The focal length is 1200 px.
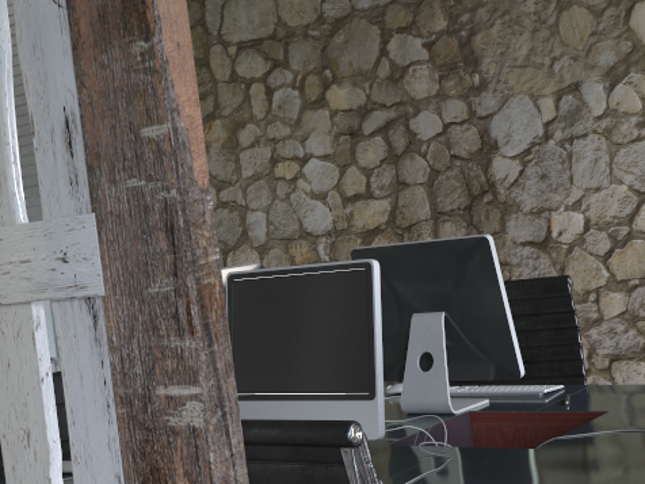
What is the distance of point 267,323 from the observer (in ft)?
10.0

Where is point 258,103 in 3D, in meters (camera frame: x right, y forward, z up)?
(-0.29, 5.30, 0.61)

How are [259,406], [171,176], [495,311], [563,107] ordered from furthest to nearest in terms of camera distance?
[563,107]
[495,311]
[259,406]
[171,176]

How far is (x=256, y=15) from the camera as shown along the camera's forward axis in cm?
526

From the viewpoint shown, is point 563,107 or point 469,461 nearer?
point 469,461

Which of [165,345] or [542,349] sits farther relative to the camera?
[542,349]

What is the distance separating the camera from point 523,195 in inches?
179

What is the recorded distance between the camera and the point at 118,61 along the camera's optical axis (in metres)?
1.66

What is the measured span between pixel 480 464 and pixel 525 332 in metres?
1.31

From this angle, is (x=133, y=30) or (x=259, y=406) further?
(x=259, y=406)

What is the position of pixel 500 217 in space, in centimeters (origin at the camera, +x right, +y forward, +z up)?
(68, 460, 10)

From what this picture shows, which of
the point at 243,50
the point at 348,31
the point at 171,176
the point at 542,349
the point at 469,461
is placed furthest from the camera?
the point at 243,50

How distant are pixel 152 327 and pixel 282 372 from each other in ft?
4.48

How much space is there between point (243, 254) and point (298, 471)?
11.3ft

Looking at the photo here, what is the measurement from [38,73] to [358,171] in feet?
10.7

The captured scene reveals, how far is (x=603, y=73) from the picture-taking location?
4282 mm

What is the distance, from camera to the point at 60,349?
1.81 metres

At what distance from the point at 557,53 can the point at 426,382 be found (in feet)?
5.09

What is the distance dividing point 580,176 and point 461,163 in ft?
1.69

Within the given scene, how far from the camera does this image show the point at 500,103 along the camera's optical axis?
14.9 ft

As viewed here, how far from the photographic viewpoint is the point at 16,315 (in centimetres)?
187

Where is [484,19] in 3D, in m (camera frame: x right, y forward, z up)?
(0.62, 4.55, 0.85)

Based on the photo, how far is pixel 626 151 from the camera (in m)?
4.26
